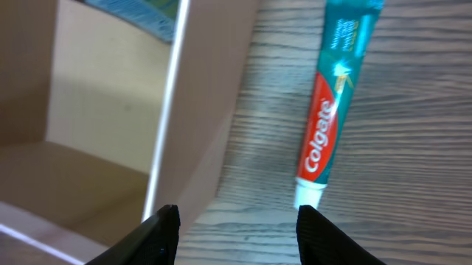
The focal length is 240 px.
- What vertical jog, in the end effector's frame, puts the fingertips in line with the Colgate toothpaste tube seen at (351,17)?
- 7.5 centimetres up
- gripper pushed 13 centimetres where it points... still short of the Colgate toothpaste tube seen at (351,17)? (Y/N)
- N
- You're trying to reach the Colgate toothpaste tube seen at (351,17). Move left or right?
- right
